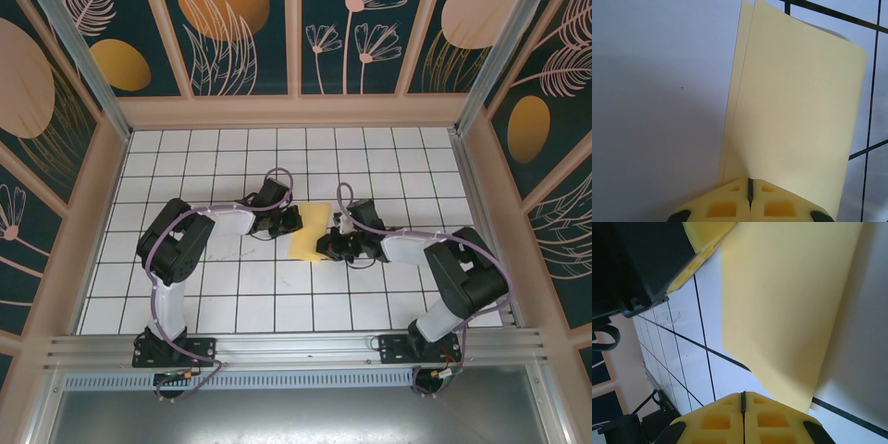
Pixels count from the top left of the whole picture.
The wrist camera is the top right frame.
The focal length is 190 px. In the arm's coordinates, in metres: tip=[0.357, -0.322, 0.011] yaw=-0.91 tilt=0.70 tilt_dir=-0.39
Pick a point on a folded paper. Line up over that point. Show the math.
Folded paper: at (797, 112)
Spot straight below the gripper: (747, 187)
Gap right in the image ≈ 0.034 m
Gap up in the image ≈ 0.034 m
Image right, in the arm's axes = (cos(yaw), sin(yaw)) = (cos(-0.91), sin(-0.91)) = (0.614, -0.790)
Image up, in the arm's axes = (-sin(yaw), cos(yaw)) = (0.790, 0.614)
Move = gap right × image right + gap up × image up = 0.034 × (0.614, -0.790) + 0.034 × (0.790, 0.614) = (0.048, -0.006) m
Target = tip + move = (0.357, -0.322) + (0.048, -0.006) = (0.405, -0.328) m
Distance to move = √(0.048² + (-0.006)²) = 0.048 m
Lined up before the move (within 0.02 m)? 0.048 ≥ 0.02, so no
